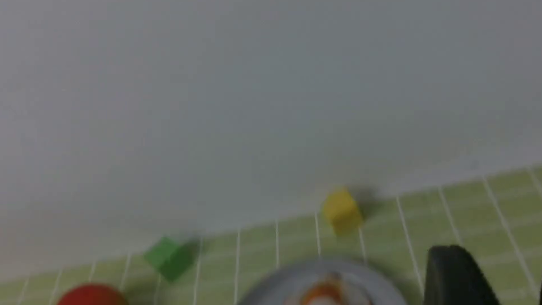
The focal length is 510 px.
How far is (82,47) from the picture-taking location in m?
0.476

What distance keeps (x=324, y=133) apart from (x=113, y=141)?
8.75 inches

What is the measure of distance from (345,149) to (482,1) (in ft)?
0.655

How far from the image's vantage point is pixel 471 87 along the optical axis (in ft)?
1.646

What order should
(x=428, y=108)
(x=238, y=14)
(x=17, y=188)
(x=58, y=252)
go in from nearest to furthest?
1. (x=238, y=14)
2. (x=428, y=108)
3. (x=17, y=188)
4. (x=58, y=252)

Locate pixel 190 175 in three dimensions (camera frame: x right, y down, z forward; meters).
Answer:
(-0.090, 0.025, 0.580)

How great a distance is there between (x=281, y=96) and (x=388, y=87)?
106mm

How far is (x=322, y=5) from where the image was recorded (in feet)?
1.460

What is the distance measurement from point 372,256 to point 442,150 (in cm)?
14.0

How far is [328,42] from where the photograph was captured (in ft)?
1.537

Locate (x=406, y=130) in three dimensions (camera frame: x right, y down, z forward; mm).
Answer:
(144, -23, 538)

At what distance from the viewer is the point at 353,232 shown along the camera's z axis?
1.952ft

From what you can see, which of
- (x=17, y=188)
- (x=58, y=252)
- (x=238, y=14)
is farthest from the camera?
(x=58, y=252)

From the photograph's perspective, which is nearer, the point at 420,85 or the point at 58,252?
the point at 420,85

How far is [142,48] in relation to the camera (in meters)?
0.476

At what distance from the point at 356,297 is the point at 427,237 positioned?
10.9 cm

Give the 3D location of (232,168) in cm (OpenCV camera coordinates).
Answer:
(-4.3, 1.8, 57.2)

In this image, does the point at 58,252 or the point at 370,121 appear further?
the point at 58,252

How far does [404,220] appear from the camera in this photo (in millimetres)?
584

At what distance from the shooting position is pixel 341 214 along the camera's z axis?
0.584 metres

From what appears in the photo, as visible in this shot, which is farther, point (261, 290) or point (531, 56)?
point (261, 290)

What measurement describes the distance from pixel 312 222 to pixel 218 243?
12.4 centimetres

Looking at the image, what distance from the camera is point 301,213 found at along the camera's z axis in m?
0.629
